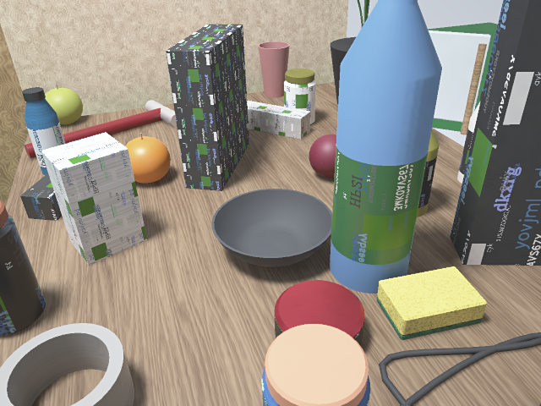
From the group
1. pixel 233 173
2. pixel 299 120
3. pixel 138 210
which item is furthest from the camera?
pixel 299 120

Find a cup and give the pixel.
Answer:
(274, 67)

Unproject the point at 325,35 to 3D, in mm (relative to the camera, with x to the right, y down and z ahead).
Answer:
(137, -412, 1127)

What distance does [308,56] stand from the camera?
113.9 cm

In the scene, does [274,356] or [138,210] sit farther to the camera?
[138,210]

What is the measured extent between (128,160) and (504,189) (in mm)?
410

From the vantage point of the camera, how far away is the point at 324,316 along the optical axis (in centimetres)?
41.9

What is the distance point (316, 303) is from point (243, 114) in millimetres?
425

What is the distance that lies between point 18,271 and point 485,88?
49.5cm

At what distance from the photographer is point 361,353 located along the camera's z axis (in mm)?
292

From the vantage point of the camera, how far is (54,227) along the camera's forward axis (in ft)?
2.021

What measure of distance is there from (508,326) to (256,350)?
0.249m

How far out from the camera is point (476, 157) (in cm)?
48.9

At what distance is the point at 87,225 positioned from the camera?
523 mm

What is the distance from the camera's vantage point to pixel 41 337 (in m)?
0.390

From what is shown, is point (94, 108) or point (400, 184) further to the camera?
point (94, 108)

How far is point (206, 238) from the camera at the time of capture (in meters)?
0.585

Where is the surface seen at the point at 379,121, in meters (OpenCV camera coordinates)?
(0.094, -0.070, 0.390)
